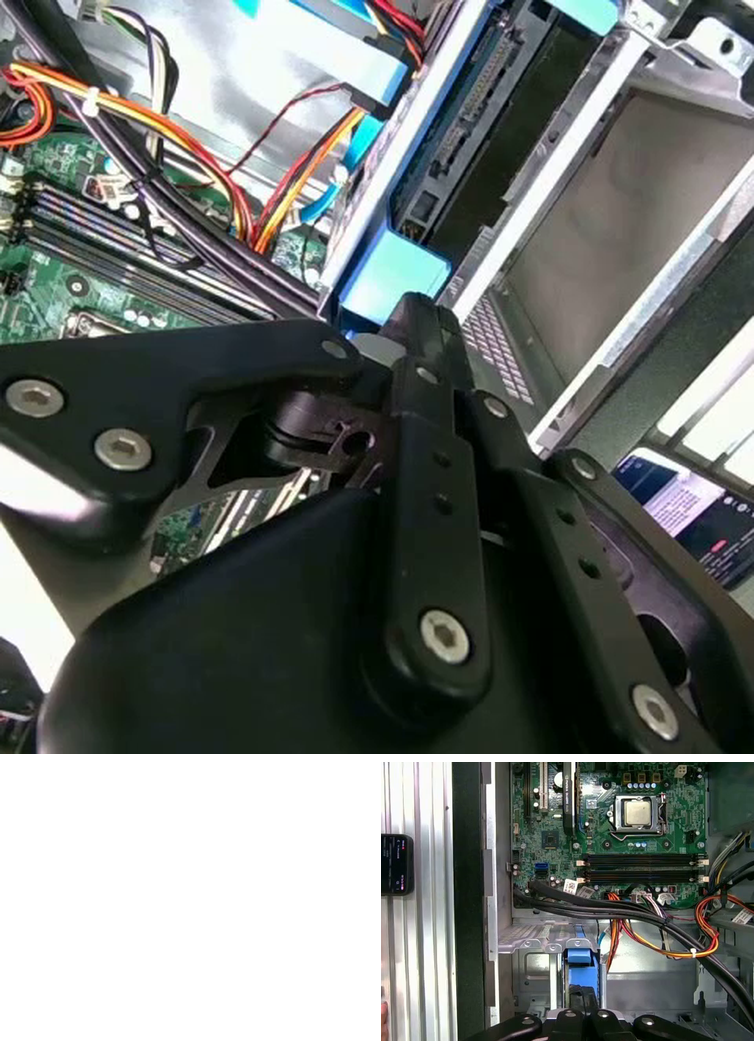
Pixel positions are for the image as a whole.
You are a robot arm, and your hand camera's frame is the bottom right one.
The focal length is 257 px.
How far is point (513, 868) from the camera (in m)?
0.322
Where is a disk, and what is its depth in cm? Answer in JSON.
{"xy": [579, 956], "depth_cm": 17.8}
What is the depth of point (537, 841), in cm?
32.3
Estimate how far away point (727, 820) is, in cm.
29.5
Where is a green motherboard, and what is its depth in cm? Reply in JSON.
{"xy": [618, 815], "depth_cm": 31.9}
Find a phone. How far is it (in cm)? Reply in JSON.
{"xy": [385, 864], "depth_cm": 32.9}
